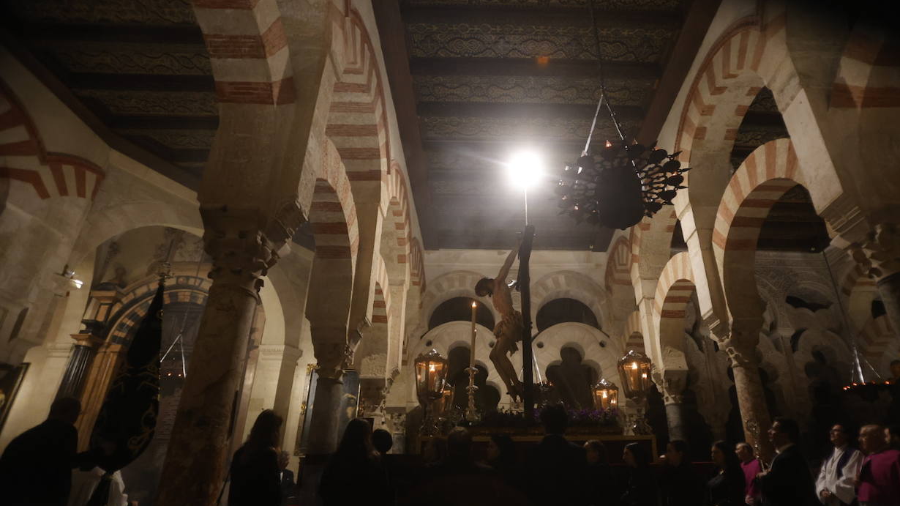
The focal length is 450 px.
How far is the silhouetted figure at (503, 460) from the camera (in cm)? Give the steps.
Edges: (504, 433), (507, 484)
Real size ~ 27.6 cm
Size in the image = sqrt((507 - 504)**2 + (484 - 433)**2) = 51 px
Depth = focal length * real size / size in the image = 450 * 27.6 / 51 = 243.5 cm
